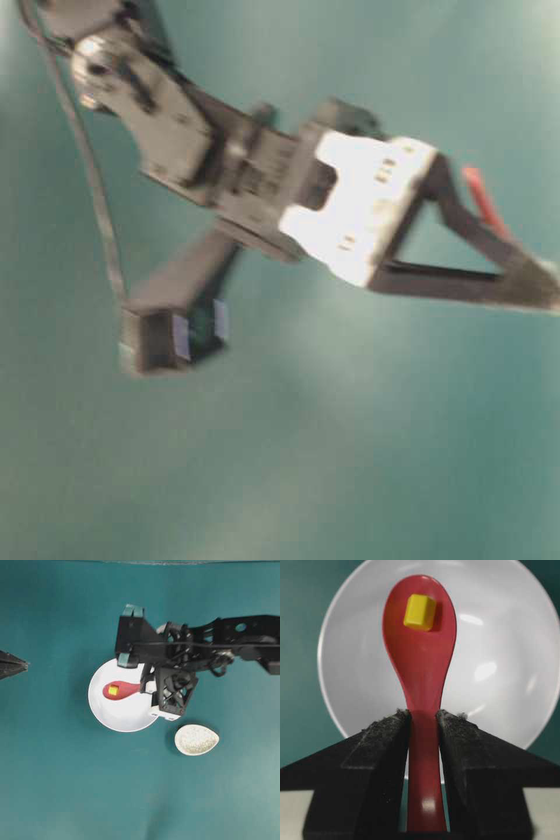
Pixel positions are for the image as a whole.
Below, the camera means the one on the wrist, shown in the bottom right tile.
Can you tell me whether the spot at pixel (389, 677) or the spoon at (421, 677) is closer to the camera?
The spoon at (421, 677).

Which of the spot at pixel (494, 578) and the bowl at (509, 677) is at the front, depth-wise?
The spot at pixel (494, 578).

I wonder if the spot at pixel (412, 672) is further away from the camera than the spot at pixel (475, 677). Return a boolean.
False

Guess how far the spot at pixel (480, 654) is from the lens. Give it in centimeters.
29.5 cm.

